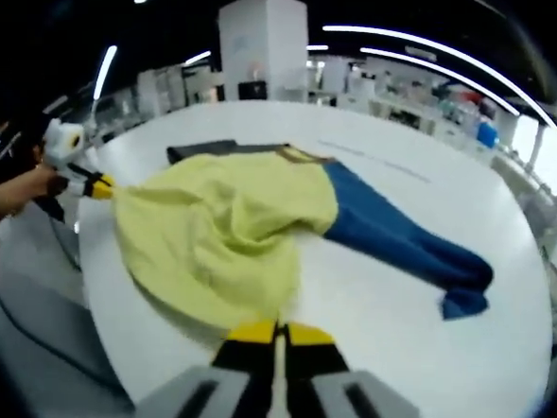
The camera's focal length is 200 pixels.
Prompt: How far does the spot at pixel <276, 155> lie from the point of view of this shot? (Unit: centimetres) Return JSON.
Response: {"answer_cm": 41.1}

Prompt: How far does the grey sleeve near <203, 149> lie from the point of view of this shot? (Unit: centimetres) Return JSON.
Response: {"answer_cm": 42.9}

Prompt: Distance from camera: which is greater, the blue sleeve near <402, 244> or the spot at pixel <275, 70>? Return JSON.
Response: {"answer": "spot at pixel <275, 70>"}

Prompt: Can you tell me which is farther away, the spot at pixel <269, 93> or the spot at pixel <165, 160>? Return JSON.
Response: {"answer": "spot at pixel <269, 93>"}

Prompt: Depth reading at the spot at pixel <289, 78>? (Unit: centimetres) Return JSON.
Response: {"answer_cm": 245.8}

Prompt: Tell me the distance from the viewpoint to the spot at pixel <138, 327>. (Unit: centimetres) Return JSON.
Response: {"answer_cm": 13.5}

